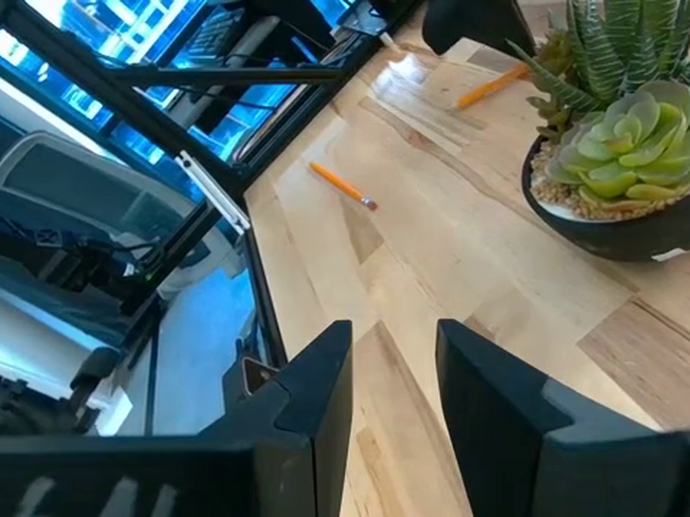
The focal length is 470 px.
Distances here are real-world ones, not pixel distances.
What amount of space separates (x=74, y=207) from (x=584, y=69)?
5.723ft

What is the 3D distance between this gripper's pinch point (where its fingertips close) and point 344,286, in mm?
307

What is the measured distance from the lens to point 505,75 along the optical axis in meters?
0.416

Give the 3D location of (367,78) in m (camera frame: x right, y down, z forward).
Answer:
(0.031, -0.250, 0.644)

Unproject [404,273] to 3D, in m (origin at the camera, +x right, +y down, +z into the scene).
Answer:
(0.048, 0.012, 0.370)

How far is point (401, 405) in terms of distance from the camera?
0.986 feet

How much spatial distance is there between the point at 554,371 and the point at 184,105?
42.22 inches

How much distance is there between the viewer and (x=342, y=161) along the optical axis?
55.7 cm

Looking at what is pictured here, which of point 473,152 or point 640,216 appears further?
point 473,152

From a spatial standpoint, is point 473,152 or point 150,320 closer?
point 473,152

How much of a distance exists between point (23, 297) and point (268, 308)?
3.128m

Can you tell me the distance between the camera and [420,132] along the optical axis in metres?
0.471

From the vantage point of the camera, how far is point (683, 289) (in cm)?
22.3

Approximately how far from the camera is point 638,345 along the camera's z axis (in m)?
0.223

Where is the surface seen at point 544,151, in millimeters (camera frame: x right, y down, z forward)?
(110, -59, 255)

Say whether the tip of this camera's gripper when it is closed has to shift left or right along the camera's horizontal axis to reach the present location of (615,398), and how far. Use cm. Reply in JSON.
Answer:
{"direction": "right", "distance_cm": 11.6}

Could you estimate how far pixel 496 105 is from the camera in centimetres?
40.9

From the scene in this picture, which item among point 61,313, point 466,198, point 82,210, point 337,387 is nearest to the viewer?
point 337,387

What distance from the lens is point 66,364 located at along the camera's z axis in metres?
2.946

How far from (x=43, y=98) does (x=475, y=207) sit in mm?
4135

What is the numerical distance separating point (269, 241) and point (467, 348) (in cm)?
49.7

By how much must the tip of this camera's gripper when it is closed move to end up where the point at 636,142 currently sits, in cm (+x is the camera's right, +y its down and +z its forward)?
(11.1, -6.8, 8.5)

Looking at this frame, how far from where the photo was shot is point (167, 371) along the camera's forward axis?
104.04 inches

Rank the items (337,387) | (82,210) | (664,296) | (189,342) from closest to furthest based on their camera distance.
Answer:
1. (337,387)
2. (664,296)
3. (82,210)
4. (189,342)

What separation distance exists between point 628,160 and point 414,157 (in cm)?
27.1

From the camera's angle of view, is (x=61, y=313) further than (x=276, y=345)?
Yes

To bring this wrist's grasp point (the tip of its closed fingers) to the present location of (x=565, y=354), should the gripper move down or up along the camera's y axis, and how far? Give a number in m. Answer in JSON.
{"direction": "down", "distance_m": 0.032}
